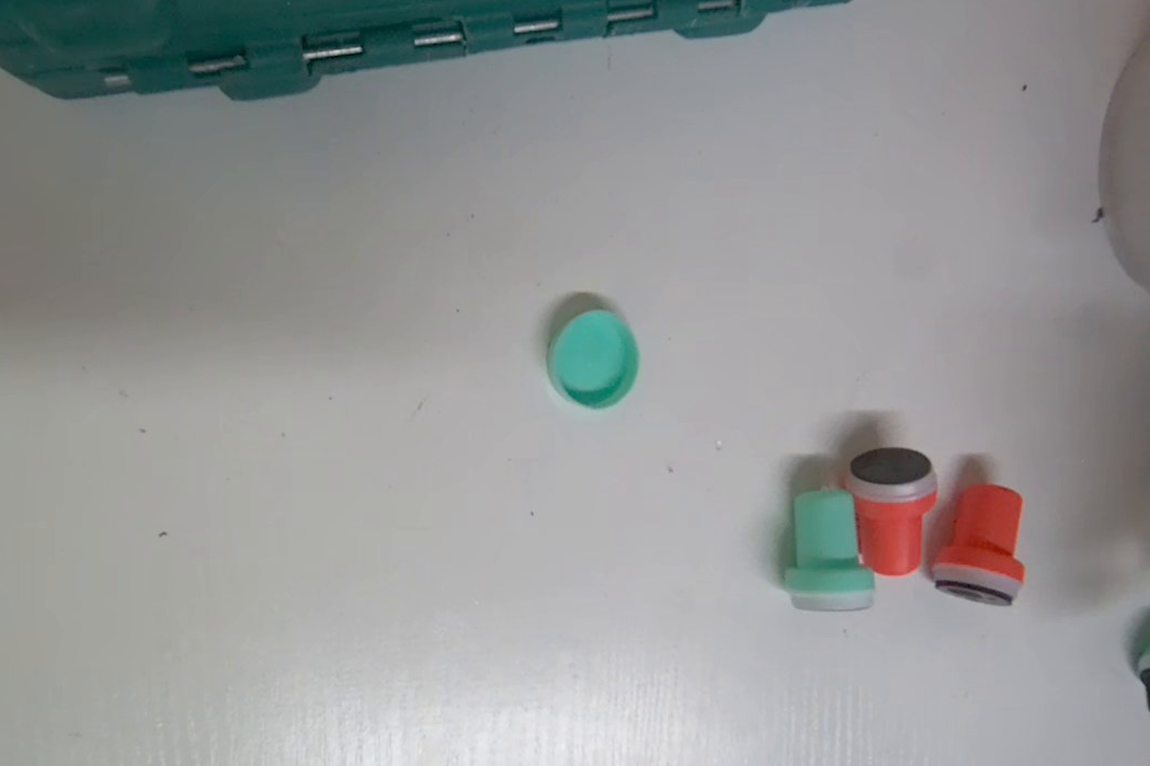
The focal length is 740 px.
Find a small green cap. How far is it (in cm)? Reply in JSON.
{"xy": [594, 358], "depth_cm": 21.8}
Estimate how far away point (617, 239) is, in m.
0.217
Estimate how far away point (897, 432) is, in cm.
25.3
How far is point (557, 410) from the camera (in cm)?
22.0
